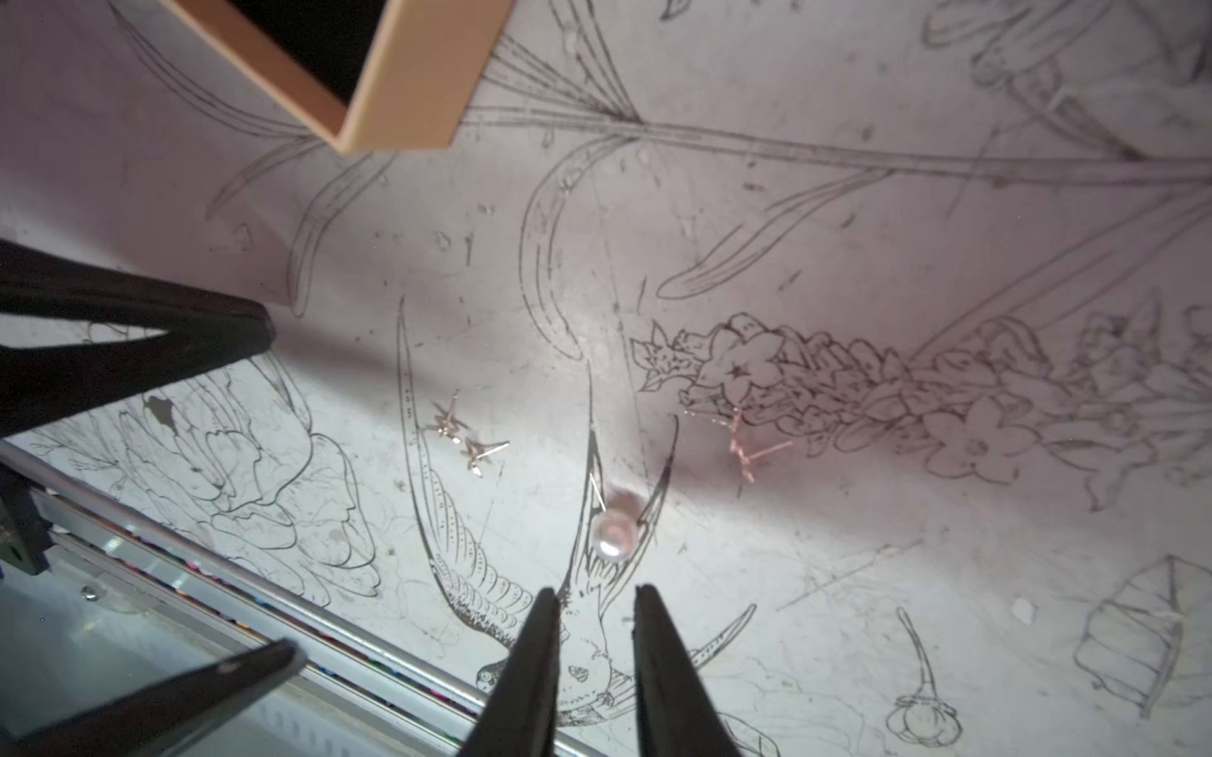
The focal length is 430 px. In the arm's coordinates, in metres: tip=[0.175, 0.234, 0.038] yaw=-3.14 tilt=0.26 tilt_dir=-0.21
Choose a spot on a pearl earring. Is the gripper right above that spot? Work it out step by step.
Pearl earring: at (614, 534)
Where the gripper would land: (627, 510)
Offset right in the picture ≈ -0.004 m
Offset up in the picture ≈ -0.008 m
Picture right, in the arm's axes = (cos(yaw), sin(yaw)) = (cos(-3.14), sin(-3.14)) = (-1.000, -0.002)
Picture up, in the arm's axes = (-sin(yaw), cos(yaw)) = (0.002, -1.000)
Move = offset right × picture right + offset up × picture up = -0.004 × (-1.000, -0.002) + (-0.008) × (0.002, -1.000) = (0.004, 0.008) m
Goal = tip + move = (0.175, 0.234) + (0.004, 0.008) = (0.179, 0.242) m
Length of the move = √(0.004² + 0.008²) = 0.009 m
Lined up (within 0.02 m)? 0.009 < 0.02, so yes
